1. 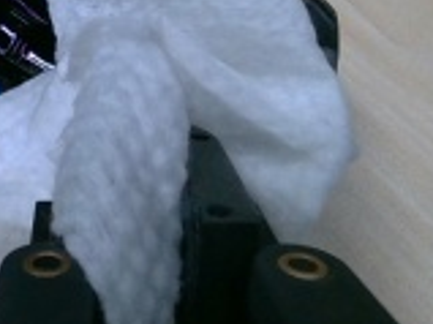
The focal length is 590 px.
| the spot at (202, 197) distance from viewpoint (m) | 0.08 |
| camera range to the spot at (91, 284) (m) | 0.07 |
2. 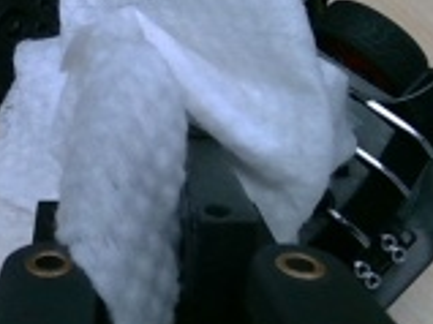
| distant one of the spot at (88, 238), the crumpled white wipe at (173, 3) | crumpled white wipe at (173, 3) |
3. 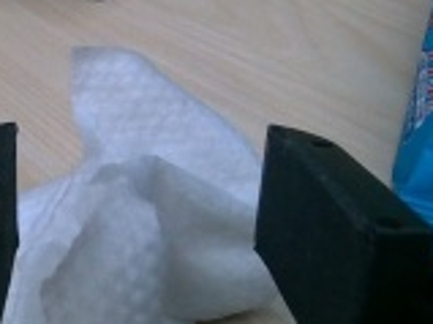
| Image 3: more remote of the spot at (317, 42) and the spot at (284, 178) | spot at (317, 42) |
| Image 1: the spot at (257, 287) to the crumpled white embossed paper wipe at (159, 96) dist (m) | 0.03 |
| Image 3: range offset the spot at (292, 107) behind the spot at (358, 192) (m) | 0.12 |
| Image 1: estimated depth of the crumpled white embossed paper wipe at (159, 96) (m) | 0.09 |
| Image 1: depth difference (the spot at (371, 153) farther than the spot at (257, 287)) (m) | 0.09 |
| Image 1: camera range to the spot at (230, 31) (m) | 0.10 |
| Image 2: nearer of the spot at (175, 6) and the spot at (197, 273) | spot at (197, 273) |
